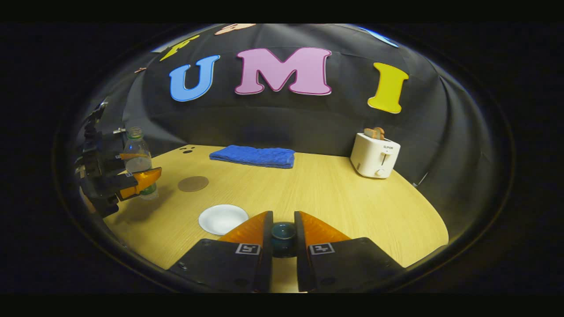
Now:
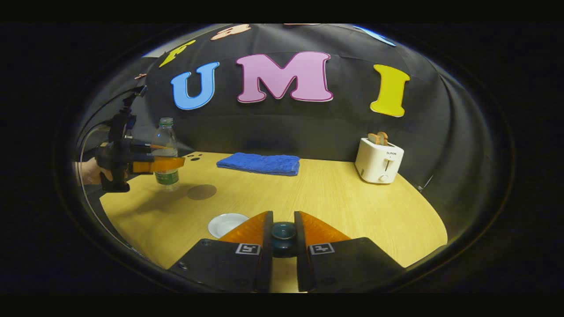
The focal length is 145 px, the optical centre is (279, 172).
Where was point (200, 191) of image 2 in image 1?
[192, 183]
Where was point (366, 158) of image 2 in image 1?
[363, 152]
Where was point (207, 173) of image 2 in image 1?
[199, 165]
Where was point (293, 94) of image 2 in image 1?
[292, 87]
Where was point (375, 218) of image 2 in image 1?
[373, 211]
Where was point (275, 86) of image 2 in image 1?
[274, 78]
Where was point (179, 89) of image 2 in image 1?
[176, 81]
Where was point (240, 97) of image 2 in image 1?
[238, 89]
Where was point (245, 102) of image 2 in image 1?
[242, 94]
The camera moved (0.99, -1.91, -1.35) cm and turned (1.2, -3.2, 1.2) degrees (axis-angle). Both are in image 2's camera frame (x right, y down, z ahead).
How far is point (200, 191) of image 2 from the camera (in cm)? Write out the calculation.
Same point in image 1: (192, 183)
Lens distortion: too large to triangulate
Depth ≈ 40.3 cm
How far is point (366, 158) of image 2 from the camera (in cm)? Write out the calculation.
Same point in image 1: (363, 152)
Lens distortion: too large to triangulate
Depth ≈ 45.2 cm
